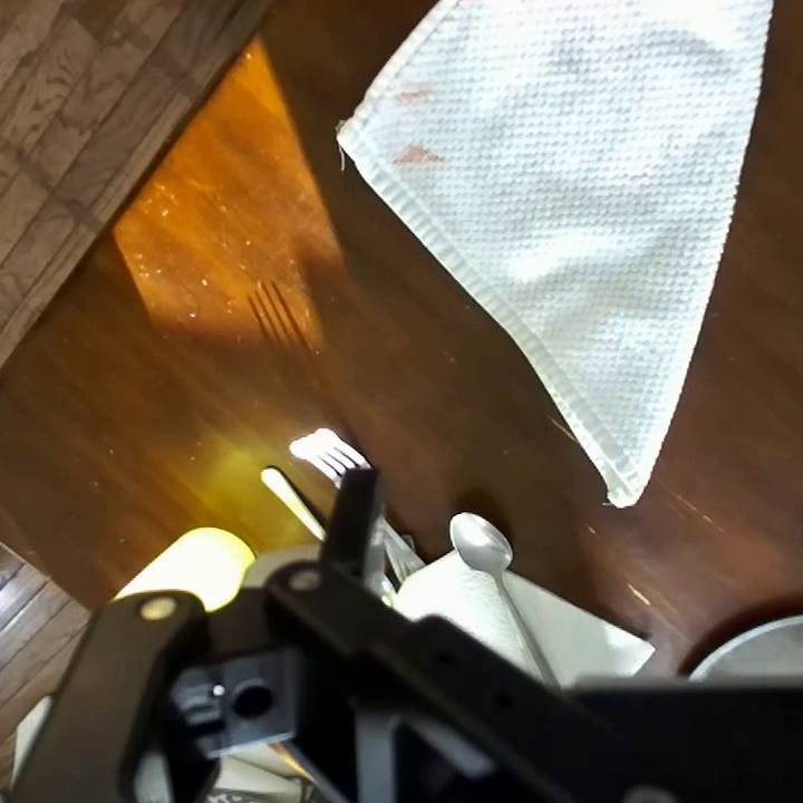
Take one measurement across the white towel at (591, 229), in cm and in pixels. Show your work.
True size ≈ 18.4 cm
Opposite edges: (366, 180), (719, 258)
Apparent size = √((719 - 366)² + (258 - 180)²) = 362 px
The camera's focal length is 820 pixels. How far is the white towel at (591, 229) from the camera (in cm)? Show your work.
Depth = focal length · true size / apparent size = 820 · 18.4 / 362 = 41.7 cm
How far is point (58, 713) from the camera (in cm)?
8.9
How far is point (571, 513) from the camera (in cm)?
50.2
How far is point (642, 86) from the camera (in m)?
0.386
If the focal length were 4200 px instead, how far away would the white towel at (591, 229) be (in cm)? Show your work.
Depth = focal length · true size / apparent size = 4200 · 18.4 / 362 = 213.5 cm
